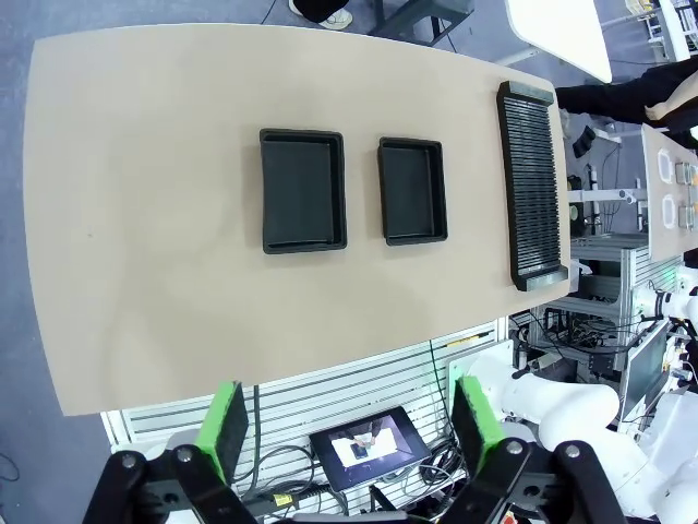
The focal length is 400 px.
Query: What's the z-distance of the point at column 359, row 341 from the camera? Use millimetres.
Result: about 699 millimetres
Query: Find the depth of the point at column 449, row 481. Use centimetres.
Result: about 102 centimetres
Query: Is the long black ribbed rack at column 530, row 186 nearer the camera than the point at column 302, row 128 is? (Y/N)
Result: N
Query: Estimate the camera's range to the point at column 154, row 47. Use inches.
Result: about 19 inches
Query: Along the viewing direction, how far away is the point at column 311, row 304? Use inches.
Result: about 26 inches
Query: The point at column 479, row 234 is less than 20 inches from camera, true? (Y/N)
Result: N
